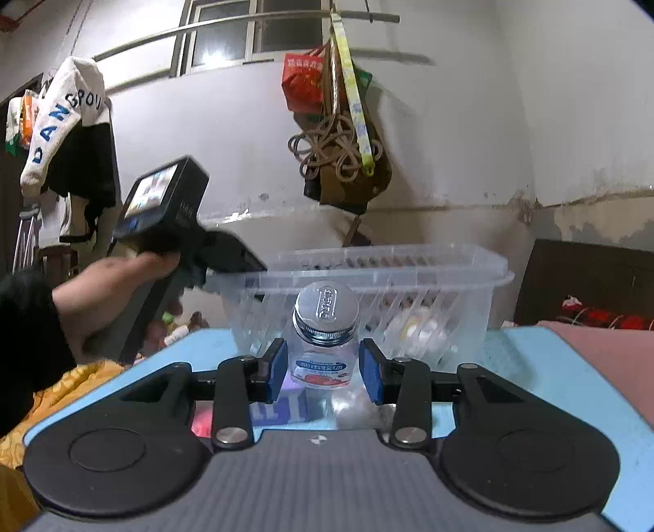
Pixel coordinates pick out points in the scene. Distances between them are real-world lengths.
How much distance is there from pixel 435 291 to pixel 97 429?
0.22 metres

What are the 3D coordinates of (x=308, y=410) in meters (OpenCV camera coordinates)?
(-0.014, 0.117, 0.246)

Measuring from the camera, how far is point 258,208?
3.642ft

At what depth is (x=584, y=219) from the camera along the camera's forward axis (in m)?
0.82

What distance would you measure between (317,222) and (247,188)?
0.981 feet

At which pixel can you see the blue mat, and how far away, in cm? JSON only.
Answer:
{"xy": [544, 368], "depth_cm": 26.4}

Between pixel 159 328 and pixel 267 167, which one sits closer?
pixel 159 328

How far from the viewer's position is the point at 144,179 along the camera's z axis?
0.24m

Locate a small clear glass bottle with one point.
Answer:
[324,348]

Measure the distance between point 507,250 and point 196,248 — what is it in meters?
1.28

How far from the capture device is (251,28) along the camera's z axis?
40.55 inches

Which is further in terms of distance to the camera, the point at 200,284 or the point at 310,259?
the point at 310,259

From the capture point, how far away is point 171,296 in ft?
0.78

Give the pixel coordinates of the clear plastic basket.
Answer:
(368, 278)

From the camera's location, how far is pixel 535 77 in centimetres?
90.7

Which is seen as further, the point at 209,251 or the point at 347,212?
the point at 347,212

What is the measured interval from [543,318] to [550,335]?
821 millimetres

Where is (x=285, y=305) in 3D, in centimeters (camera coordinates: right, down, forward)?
(-3.3, 2.5, 25.3)

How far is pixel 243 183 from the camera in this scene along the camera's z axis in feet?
3.60

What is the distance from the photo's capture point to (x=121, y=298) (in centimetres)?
17.7
